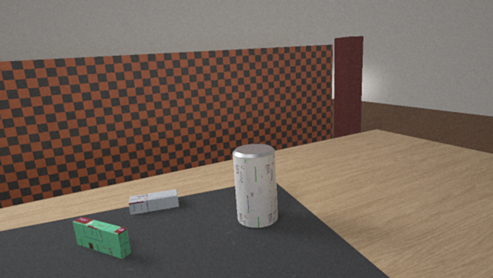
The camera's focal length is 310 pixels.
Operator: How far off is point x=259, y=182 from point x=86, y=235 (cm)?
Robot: 26.6 centimetres.
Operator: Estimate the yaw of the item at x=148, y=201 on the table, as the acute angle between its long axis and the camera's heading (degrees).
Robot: 76 degrees.
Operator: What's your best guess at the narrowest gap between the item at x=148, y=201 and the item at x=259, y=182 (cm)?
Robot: 12.6 centimetres.
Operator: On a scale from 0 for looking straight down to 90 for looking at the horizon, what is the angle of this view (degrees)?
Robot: 76 degrees.
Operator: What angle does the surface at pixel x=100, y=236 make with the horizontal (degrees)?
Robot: 90 degrees.
